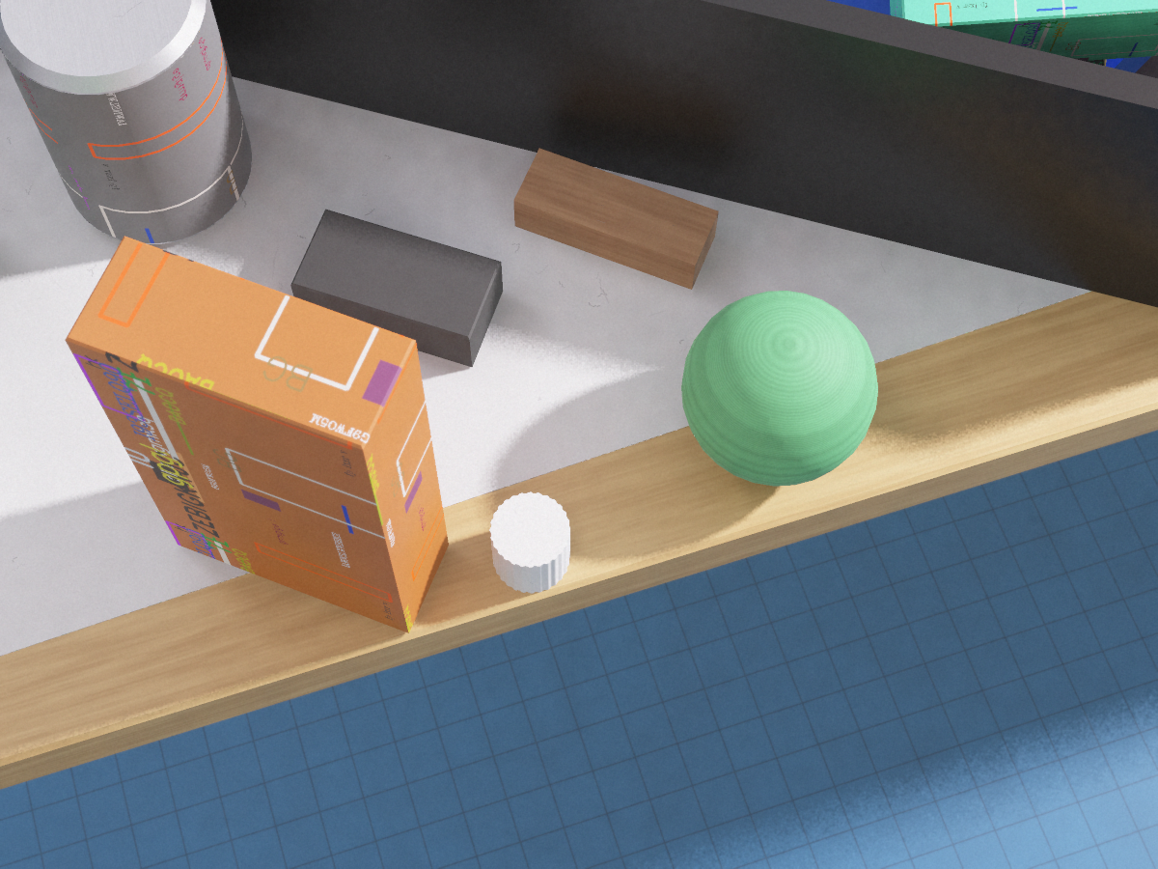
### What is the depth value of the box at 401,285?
67.5 centimeters

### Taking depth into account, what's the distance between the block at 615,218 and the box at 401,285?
8.7 centimeters

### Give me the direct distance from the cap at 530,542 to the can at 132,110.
20.3 centimeters

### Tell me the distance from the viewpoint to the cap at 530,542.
63.1 centimeters

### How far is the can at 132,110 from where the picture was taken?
62.5 centimeters

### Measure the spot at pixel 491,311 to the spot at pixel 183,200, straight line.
12.4 centimeters

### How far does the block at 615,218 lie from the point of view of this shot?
69.4 centimeters

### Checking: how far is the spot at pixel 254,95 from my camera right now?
73.8 centimeters

